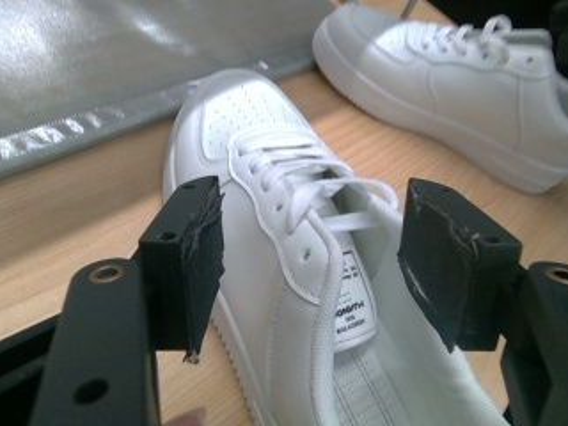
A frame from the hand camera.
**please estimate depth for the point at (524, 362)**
3 in

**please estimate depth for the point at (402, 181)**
13 in

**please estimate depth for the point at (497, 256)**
3 in

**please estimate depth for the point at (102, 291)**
3 in

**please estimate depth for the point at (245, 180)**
8 in

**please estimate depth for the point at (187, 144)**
9 in

